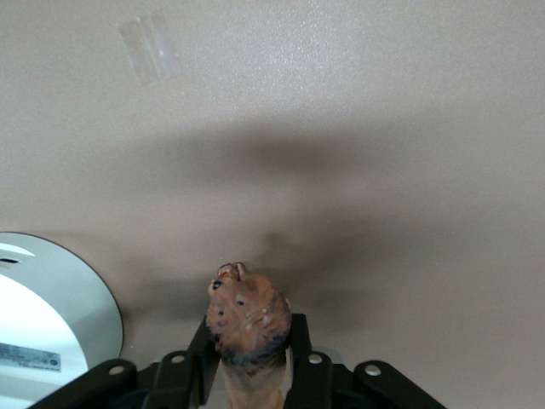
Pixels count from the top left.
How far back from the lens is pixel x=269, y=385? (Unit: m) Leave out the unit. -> 0.133
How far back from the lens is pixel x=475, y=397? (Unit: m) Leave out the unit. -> 0.206
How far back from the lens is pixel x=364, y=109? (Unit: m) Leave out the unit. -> 0.158
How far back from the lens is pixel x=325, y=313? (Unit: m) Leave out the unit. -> 0.192
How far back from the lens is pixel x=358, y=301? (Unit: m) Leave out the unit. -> 0.189
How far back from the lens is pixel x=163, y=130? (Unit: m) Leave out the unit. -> 0.164
